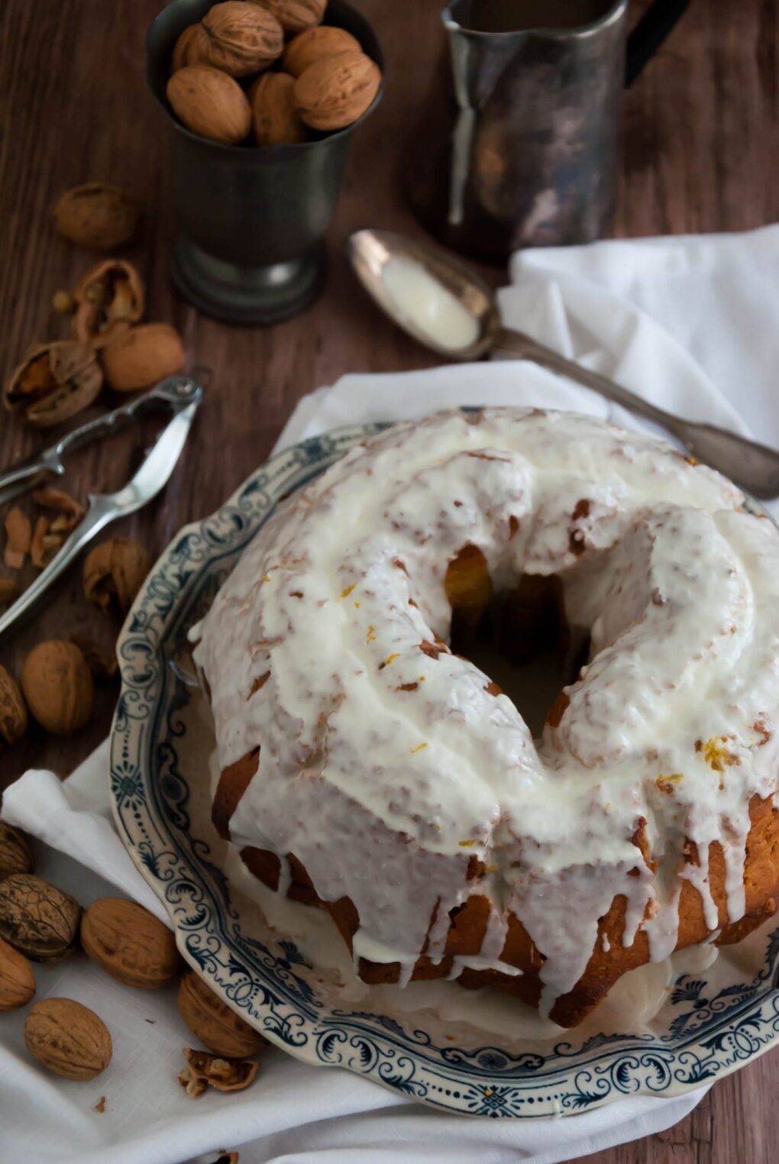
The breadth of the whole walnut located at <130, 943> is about 0.026m.
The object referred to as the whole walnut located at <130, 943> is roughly 0.038m long.
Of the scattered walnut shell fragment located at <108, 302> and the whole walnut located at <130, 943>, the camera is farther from the scattered walnut shell fragment.
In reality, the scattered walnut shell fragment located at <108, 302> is 0.030m wide.
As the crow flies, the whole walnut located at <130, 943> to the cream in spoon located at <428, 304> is 0.320m.
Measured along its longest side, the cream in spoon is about 0.051m.
